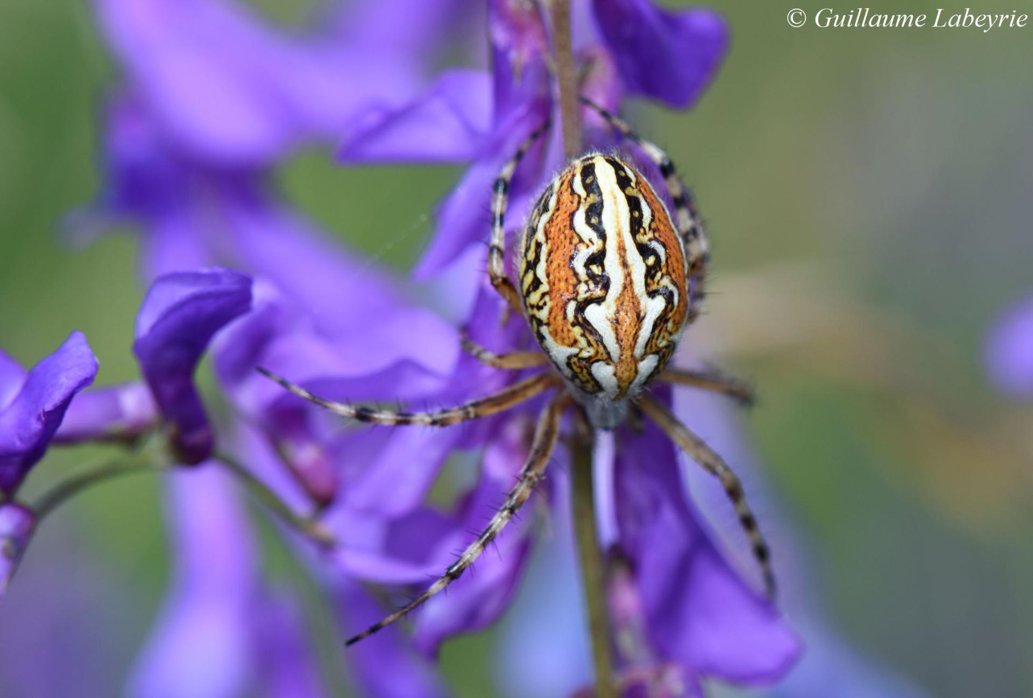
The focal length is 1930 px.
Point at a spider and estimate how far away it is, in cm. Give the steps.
Pixel: (589, 324)
Edge pixels: (353, 642), (655, 147)
Size in pixels = √((655 - 353)² + (642 - 147)²) = 580 px
Physical size ≈ 2.6 cm
Depth = focal length × physical size / size in pixels = 1930 × 2.6 / 580 = 8.7 cm
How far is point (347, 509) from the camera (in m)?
0.09
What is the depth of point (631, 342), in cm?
8.7
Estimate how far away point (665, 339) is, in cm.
8.8
